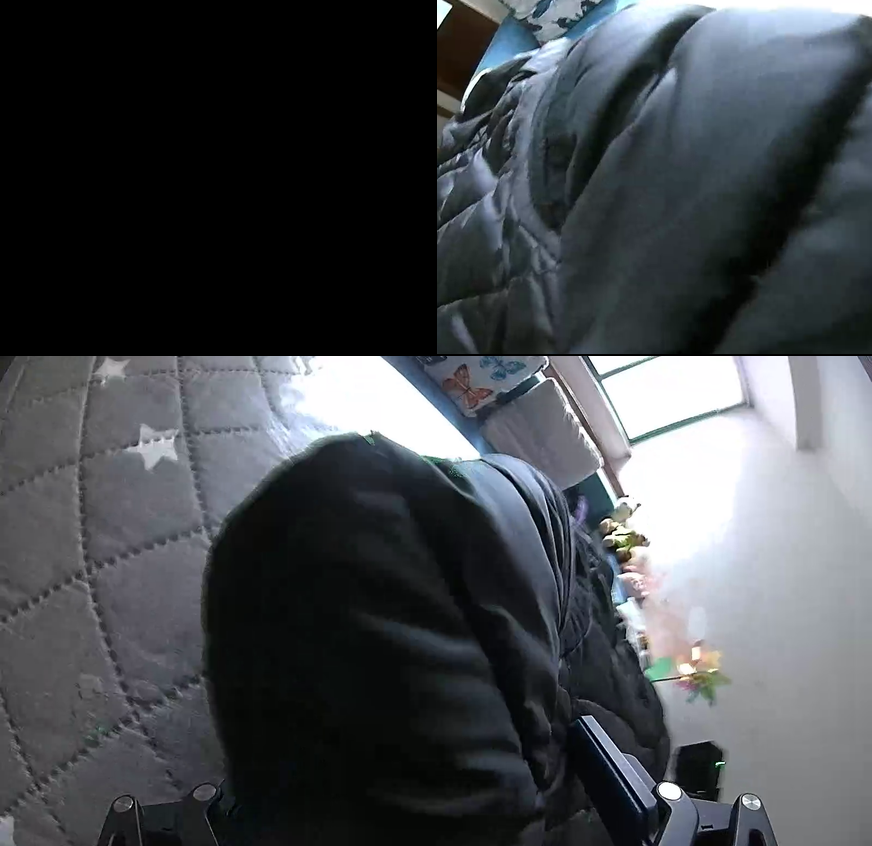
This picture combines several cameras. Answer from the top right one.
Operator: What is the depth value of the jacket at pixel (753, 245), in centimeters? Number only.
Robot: 5.8
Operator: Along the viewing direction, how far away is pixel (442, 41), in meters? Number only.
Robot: 1.882
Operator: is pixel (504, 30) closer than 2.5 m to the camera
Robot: Yes.
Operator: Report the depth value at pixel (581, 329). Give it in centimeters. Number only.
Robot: 7.9
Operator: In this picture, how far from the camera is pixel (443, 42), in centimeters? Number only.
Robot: 188.7
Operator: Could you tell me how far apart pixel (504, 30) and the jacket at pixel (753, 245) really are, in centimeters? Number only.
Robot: 172.0
